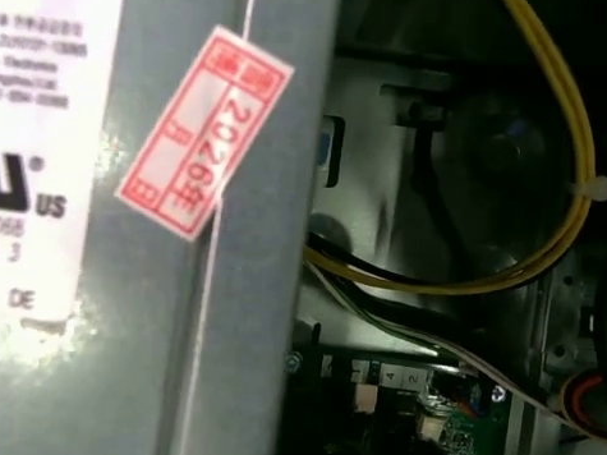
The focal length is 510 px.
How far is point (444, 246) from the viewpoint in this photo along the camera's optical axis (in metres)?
0.194

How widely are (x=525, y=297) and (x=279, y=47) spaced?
185mm

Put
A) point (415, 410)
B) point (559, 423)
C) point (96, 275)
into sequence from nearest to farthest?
point (96, 275), point (415, 410), point (559, 423)

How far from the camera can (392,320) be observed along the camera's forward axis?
7.05 inches

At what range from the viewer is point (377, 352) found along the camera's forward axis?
0.617ft

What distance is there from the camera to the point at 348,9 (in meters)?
0.158

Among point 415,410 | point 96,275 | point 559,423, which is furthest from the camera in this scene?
point 559,423

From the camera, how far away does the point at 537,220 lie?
0.198 metres

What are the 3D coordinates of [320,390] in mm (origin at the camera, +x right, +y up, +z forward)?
(6, -57, 179)

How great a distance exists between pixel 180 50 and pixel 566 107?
99 mm

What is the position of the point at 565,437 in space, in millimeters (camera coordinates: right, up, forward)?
(98, -79, 199)

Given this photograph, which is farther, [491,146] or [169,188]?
[491,146]

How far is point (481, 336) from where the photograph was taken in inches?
7.35

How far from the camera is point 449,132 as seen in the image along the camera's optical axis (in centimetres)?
19.5

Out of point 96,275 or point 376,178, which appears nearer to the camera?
point 96,275

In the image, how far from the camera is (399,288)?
0.147m

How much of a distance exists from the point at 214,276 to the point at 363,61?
173mm

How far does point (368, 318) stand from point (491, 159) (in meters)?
0.079

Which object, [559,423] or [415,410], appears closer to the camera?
[415,410]

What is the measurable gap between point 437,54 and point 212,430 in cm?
17.2

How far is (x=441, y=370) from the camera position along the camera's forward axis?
184 mm

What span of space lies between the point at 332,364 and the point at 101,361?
0.492ft

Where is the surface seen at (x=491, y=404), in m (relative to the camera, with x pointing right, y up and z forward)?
(0.066, -0.062, 0.185)
